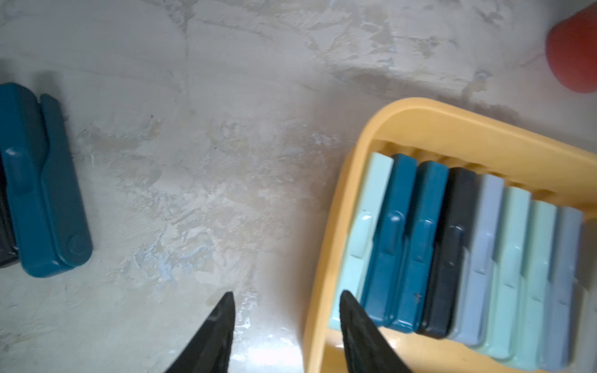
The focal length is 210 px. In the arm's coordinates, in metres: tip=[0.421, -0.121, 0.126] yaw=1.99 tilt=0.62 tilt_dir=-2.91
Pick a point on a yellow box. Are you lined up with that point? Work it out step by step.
Yellow box: at (423, 128)
Spot straight below the gripper: (278, 255)
Error right in the image ≈ 0.108 m
Error up in the image ≈ 0.097 m
Image right, in the arm's axes = (cos(yaw), sin(yaw)) = (cos(1.99), sin(1.99)) = (-0.407, 0.913)
Image up, in the arm's axes = (-sin(yaw), cos(yaw)) = (-0.913, -0.407)
Move = error right * image right + error up * image up = 0.108 * (-0.407, 0.913) + 0.097 * (-0.913, -0.407) = (-0.133, 0.059) m
Goal = tip + move = (0.421, -0.121) + (-0.133, 0.059) = (0.288, -0.062) m
Distance to move = sqrt((-0.133)^2 + 0.059^2) = 0.145 m
Lined up (within 0.02 m)? 0.145 >= 0.02, so no
